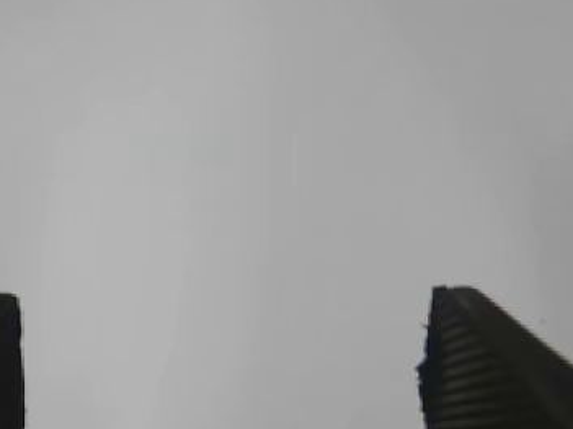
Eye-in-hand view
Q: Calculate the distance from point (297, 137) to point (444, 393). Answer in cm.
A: ~34.1 cm.
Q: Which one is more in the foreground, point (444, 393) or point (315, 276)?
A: Point (444, 393).
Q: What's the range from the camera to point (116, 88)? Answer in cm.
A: ~45.4 cm.
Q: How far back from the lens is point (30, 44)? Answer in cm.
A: ~46.5 cm.
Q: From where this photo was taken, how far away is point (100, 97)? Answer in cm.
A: ~44.9 cm.
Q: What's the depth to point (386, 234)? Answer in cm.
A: ~42.0 cm.
